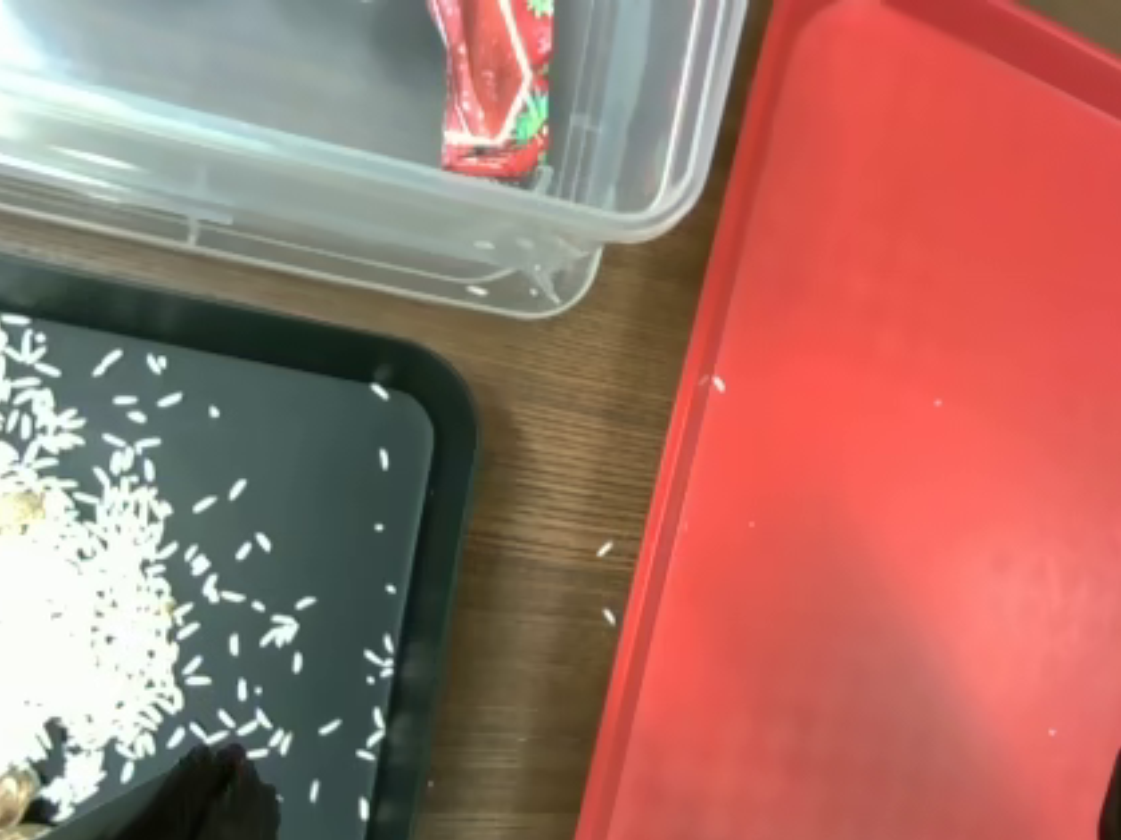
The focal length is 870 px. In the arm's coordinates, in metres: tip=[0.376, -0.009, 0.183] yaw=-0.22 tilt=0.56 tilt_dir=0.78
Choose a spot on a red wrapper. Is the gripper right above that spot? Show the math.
Red wrapper: pixel (493, 84)
Spot straight below the gripper: (491, 591)
Offset right in the image ≈ -0.004 m
Offset up in the image ≈ 0.153 m
Image right, in the arm's axes = (cos(yaw), sin(yaw)) = (cos(-0.22), sin(-0.22)) = (0.976, -0.218)
Image up, in the arm's axes = (-sin(yaw), cos(yaw)) = (0.218, 0.976)
Move = offset right × image right + offset up × image up = -0.004 × (0.976, -0.218) + 0.153 × (0.218, 0.976) = (0.029, 0.150) m
Target = tip + move = (0.376, -0.009) + (0.029, 0.150) = (0.405, 0.141) m
Distance to move = √(0.029² + 0.150²) = 0.153 m
Lined up (within 0.02 m)? 0.153 ≥ 0.02, so no
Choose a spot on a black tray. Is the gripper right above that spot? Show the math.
Black tray: pixel (434, 539)
Spot straight below the gripper: (491, 591)
Offset right in the image ≈ -0.018 m
Offset up in the image ≈ 0.017 m
Image right, in the arm's axes = (cos(yaw), sin(yaw)) = (cos(-0.22), sin(-0.22)) = (0.976, -0.218)
Image up, in the arm's axes = (-sin(yaw), cos(yaw)) = (0.218, 0.976)
Move = offset right × image right + offset up × image up = -0.018 × (0.976, -0.218) + 0.017 × (0.218, 0.976) = (-0.014, 0.021) m
Target = tip + move = (0.376, -0.009) + (-0.014, 0.021) = (0.362, 0.012) m
Distance to move = √((-0.014)² + 0.021²) = 0.025 m
Lined up (within 0.02 m)? 0.025 ≥ 0.02, so no
